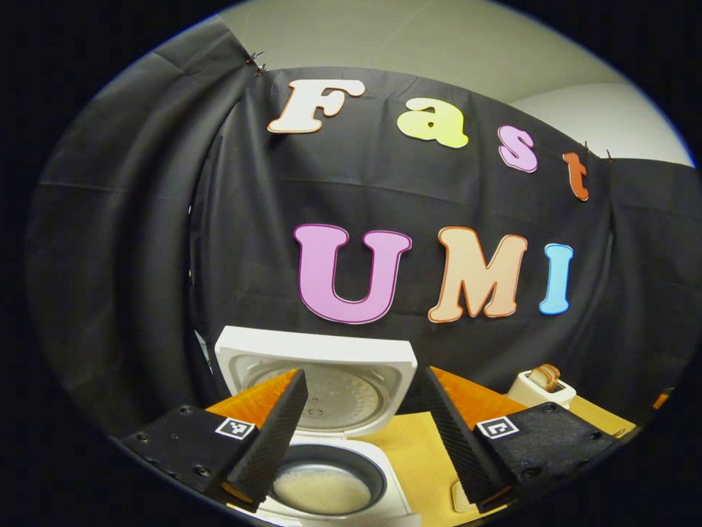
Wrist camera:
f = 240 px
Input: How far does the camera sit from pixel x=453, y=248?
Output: That's 58.3 cm.
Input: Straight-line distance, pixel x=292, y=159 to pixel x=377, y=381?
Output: It comes to 64.1 cm.
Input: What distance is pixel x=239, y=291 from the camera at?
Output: 56.0 cm.
